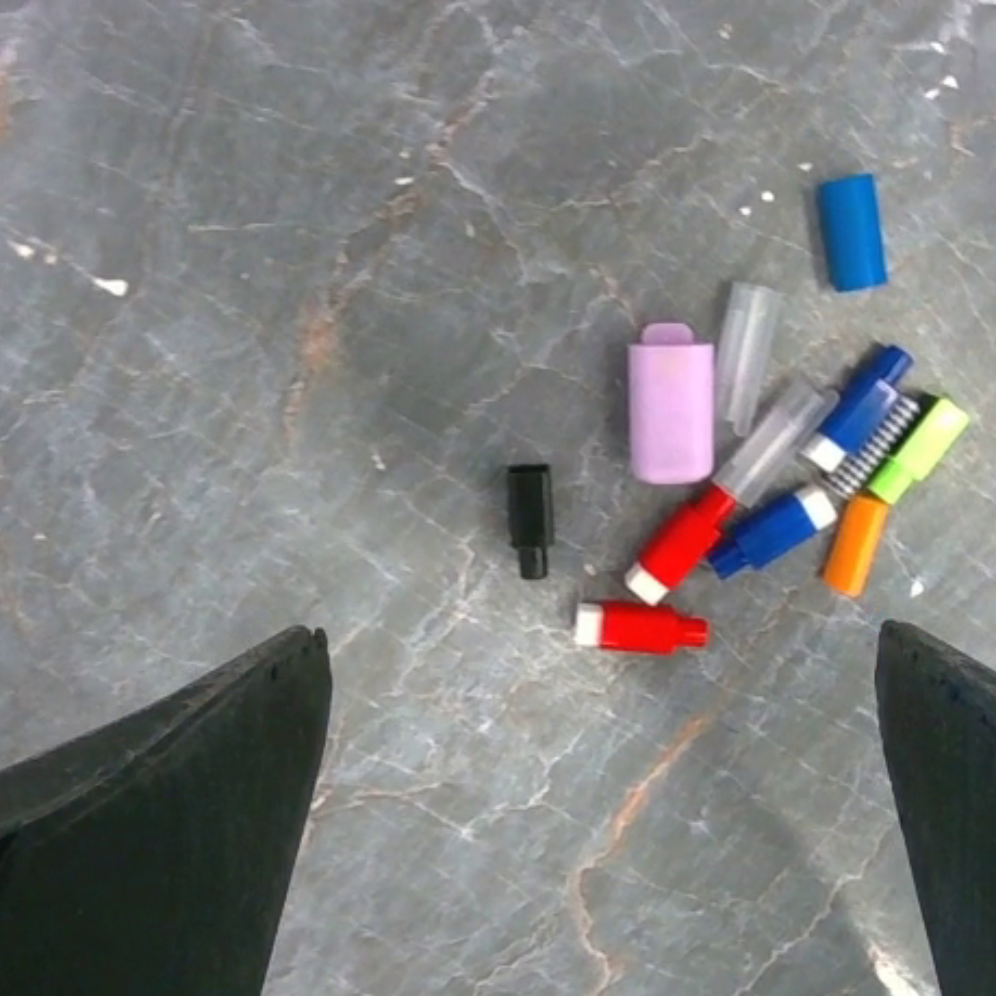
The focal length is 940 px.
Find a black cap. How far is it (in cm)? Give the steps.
Location: (530, 478)
Edge pixels: (530, 465), (530, 578)
Apparent span = 578 - 465 = 113 px
Real span ≈ 3.4 cm
Depth = focal length × real span / apparent span = 940 × 3.4 / 113 = 28.3 cm
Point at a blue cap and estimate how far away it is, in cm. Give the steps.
Location: (843, 196)
Edge pixels: (843, 178), (861, 288)
Apparent span = √((861 - 843)² + (288 - 178)²) = 111 px
Real span ≈ 3.0 cm
Depth = focal length × real span / apparent span = 940 × 3.0 / 111 = 25.4 cm
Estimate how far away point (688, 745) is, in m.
0.311
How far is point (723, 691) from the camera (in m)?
0.307
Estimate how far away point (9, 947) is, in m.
0.070
